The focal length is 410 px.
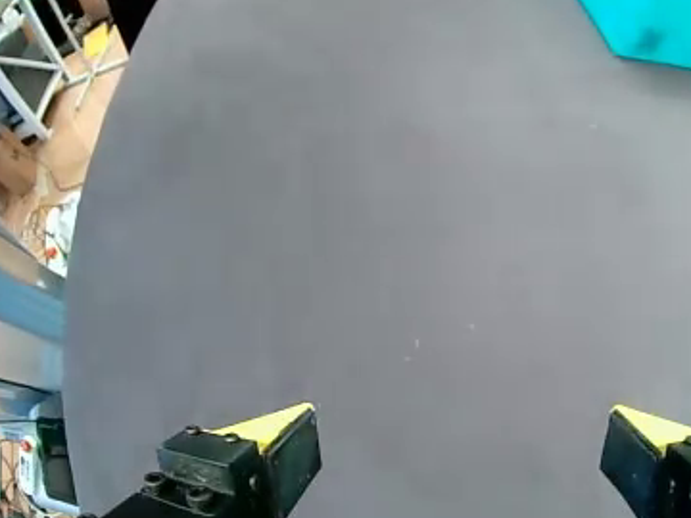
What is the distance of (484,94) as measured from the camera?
1.197 ft

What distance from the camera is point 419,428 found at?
0.872 feet

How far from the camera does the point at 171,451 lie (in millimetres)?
79

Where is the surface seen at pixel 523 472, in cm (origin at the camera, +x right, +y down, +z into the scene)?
(11.9, 15.8, 24.3)

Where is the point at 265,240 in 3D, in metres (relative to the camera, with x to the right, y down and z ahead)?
(-0.067, -0.015, 0.332)

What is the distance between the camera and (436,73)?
380 mm

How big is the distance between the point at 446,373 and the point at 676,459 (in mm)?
229

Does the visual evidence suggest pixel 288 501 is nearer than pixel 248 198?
Yes

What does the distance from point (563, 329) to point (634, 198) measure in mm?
158

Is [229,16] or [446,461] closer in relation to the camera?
[446,461]

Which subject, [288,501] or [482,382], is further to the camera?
[482,382]

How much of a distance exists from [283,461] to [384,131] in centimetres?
31.6

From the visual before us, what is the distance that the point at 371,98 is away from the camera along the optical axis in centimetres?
37.5

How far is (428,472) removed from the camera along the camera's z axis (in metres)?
0.254

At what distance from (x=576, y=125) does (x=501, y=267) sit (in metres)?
0.184

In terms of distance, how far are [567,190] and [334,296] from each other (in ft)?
0.732

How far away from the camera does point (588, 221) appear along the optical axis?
30.5 cm

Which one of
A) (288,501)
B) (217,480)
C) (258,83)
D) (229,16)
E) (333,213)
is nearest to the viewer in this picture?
(217,480)

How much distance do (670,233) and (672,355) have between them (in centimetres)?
12.3

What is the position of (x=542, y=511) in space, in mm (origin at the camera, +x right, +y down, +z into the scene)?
(131, 190, 229)

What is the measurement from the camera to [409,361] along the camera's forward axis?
11.17 inches

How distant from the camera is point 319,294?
1.016 ft

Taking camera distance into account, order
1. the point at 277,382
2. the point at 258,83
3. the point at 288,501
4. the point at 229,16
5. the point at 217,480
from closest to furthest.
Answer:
1. the point at 217,480
2. the point at 288,501
3. the point at 277,382
4. the point at 258,83
5. the point at 229,16
